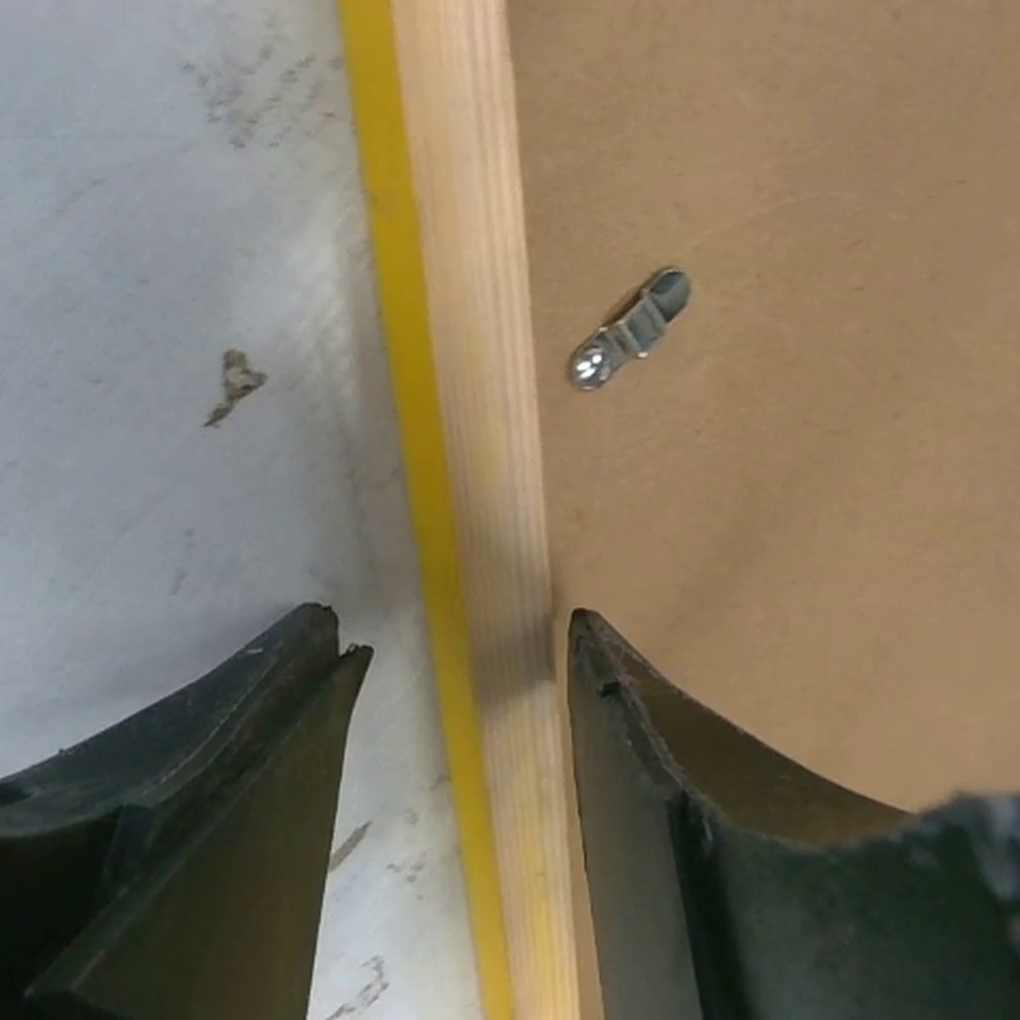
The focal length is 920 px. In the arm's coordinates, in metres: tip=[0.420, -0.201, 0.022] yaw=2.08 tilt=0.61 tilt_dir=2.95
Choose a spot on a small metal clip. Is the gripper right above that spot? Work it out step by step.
Small metal clip: at (623, 341)
Spot straight below the gripper: (445, 617)
Gap right in the image: about 0.029 m
Gap up in the image: about 0.043 m
Image right, in the arm's axes = (cos(yaw), sin(yaw)) = (cos(2.08), sin(2.08)) = (-0.487, 0.873)
Image up, in the arm's axes = (-sin(yaw), cos(yaw)) = (-0.873, -0.487)
Move = gap right * image right + gap up * image up = 0.029 * (-0.487, 0.873) + 0.043 * (-0.873, -0.487) = (-0.052, 0.004) m
New position = tip + move = (0.420, -0.201) + (-0.052, 0.004) = (0.368, -0.197) m
Length of the move = sqrt((-0.052)^2 + 0.004^2) = 0.052 m
Lined up (within 0.02 m)? 0.052 >= 0.02, so no
